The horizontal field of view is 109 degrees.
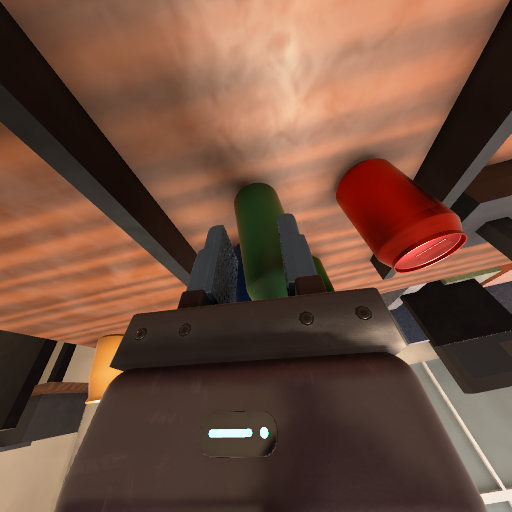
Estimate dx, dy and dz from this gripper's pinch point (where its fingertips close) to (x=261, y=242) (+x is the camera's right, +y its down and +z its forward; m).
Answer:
(0.005, -0.001, 0.024)

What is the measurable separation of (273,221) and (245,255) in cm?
4.1

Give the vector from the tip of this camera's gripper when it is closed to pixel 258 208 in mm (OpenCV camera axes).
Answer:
(3, -36, 49)

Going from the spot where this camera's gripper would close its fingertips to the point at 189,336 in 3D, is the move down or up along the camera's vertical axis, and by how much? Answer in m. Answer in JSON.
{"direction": "down", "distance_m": 0.039}

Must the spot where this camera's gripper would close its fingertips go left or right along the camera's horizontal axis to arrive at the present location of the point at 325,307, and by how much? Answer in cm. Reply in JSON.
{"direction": "right", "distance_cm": 2.4}

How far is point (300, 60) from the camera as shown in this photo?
138mm

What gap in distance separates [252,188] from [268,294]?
0.401ft

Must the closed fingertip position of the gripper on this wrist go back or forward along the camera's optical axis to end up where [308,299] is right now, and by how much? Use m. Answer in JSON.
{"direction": "back", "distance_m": 0.066}

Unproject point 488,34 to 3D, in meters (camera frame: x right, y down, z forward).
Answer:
(0.183, -0.175, 0.144)

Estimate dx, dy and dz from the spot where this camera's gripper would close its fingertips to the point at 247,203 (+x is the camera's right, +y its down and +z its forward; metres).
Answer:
(-0.008, -0.044, 0.059)

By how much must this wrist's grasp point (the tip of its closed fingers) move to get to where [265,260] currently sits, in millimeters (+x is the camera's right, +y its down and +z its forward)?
(8, 14, 13)

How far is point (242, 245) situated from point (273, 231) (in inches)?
1.30

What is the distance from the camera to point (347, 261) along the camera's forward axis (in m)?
0.388

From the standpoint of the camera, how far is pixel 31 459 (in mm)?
1484

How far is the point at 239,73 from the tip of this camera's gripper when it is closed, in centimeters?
12.8

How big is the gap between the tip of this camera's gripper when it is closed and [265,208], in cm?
6.0

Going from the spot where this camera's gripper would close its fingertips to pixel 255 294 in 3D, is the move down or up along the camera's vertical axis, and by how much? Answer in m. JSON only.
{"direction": "down", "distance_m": 0.041}

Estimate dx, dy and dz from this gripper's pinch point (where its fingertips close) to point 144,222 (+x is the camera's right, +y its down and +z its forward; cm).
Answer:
(-10.8, -2.2, 4.6)

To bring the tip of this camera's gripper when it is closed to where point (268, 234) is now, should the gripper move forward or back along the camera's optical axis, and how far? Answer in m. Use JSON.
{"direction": "forward", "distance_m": 0.027}

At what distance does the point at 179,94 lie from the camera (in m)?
0.142
